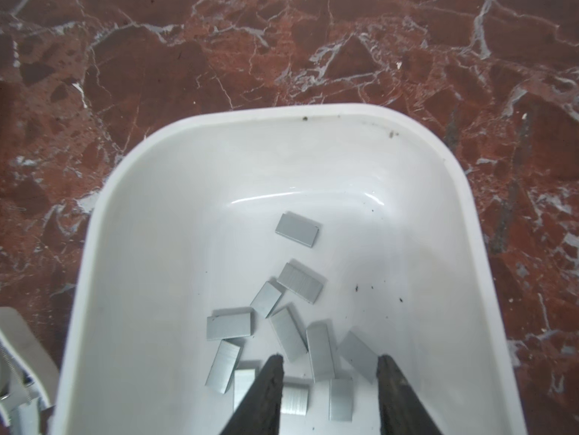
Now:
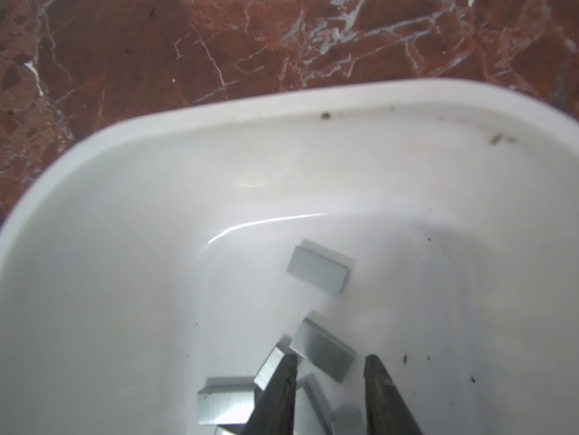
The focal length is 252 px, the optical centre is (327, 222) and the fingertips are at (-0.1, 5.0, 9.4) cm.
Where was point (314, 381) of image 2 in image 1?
[292, 306]
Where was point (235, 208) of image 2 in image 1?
[242, 186]
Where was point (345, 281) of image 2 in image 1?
[316, 237]
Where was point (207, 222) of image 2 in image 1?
[222, 195]
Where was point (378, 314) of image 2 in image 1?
[339, 259]
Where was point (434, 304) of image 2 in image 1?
[376, 252]
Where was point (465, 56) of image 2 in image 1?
[395, 99]
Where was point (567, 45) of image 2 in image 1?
[456, 95]
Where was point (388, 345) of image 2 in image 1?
[345, 280]
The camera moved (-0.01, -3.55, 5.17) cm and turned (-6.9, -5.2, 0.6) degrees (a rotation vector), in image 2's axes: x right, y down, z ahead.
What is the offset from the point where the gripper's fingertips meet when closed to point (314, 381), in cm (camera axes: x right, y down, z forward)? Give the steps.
Match in image 1: (292, 306)
Lens distortion: small
Without the rotation = (292, 306) rotated by (6.9, 5.2, -0.6) degrees = (317, 273)
Disparity in y = 273 − 381 = -108 px
Pixels from centre = 273 − 222 = 51 px
Depth = (focal length × move down − pixels from centre × move ahead) ÷ disparity = (252 × (-3.55) − 51 × 5.17) ÷ (-108) = (-894.6 − 263.67) ÷ (-108) = -1158.27 ÷ (-108) = 10.7 cm
Right of the camera ≈ -0.5 cm
Down from the camera ≈ 6.3 cm
From the fingertips = (right, down, depth) − fingertips = (-0.5, 6.3, 10.7) − (-0.1, 5.0, 9.4) = (-0.4, 1.3, 1.3) cm
If I closed now, would that point be between the fingertips? maybe
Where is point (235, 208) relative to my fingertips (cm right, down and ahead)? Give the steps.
Match in image 1: (242, 186)
Lens distortion: small
Without the rotation = (242, 186) rotated by (6.9, 5.2, -0.6) degrees = (265, 156)
Disparity in y = 156 − 208 = -52 px
Pixels from centre = 156 − 222 = -66 px
Depth = (focal length × move down − pixels from centre × move ahead) ÷ disparity = (252 × (-3.55) − (-66) × 5.17) ÷ (-52) = (-894.6 − (-341.22)) ÷ (-52) = -553.38 ÷ (-52) = 10.6 cm
Right of the camera = (x − centre x) × depth ÷ focal length = (235 − 327) × 10.6 ÷ 252 = -3.9 cm
Down from the camera = (y − centre y) × depth ÷ focal length = (208 − 222) × 10.6 ÷ 252 = -0.6 cm
From the fingertips = (right, down, depth) − fingertips = (-3.9, -0.6, 10.6) − (-0.1, 5.0, 9.4) = (-3.8, -5.6, 1.2) cm
If I closed now, would that point be between the fingertips? no
